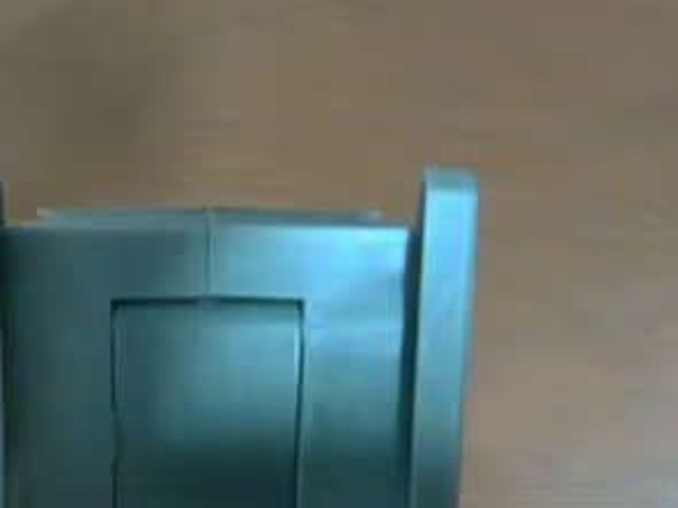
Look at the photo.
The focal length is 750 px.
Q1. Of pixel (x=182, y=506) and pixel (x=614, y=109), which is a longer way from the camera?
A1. pixel (x=614, y=109)

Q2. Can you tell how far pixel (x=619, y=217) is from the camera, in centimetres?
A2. approx. 28.3 centimetres

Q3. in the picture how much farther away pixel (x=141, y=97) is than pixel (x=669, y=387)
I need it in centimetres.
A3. approx. 4.4 centimetres

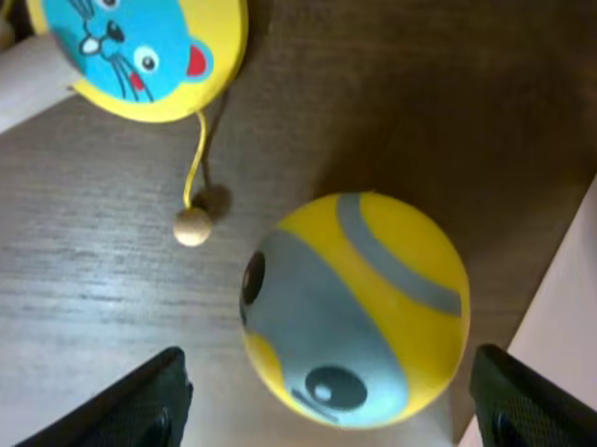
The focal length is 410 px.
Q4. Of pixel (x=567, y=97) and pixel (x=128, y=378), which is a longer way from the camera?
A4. pixel (x=567, y=97)

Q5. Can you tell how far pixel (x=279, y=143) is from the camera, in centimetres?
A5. approx. 11.9 centimetres

